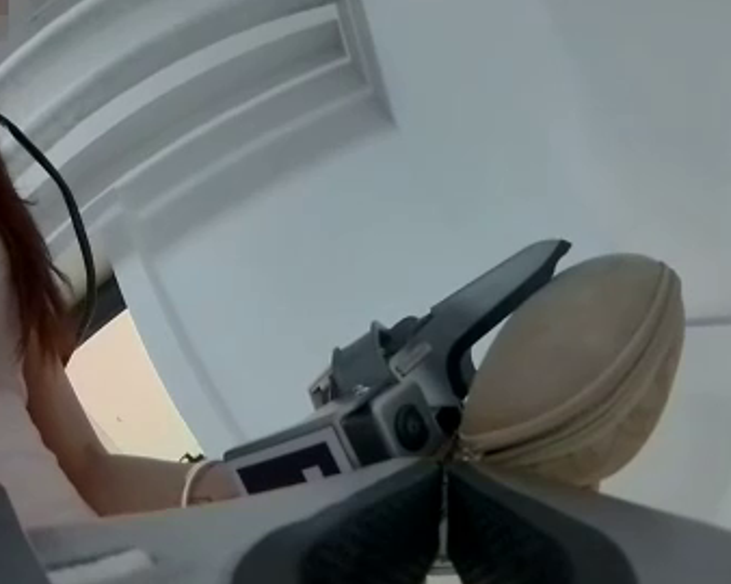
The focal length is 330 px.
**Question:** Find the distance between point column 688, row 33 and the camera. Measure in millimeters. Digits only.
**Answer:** 187

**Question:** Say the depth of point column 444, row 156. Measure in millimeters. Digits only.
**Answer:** 886

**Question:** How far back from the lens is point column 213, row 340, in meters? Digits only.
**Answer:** 1.02

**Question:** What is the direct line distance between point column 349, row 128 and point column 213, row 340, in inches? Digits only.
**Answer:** 33

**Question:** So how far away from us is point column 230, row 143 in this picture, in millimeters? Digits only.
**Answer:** 1099

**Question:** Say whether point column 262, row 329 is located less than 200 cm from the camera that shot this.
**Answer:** yes

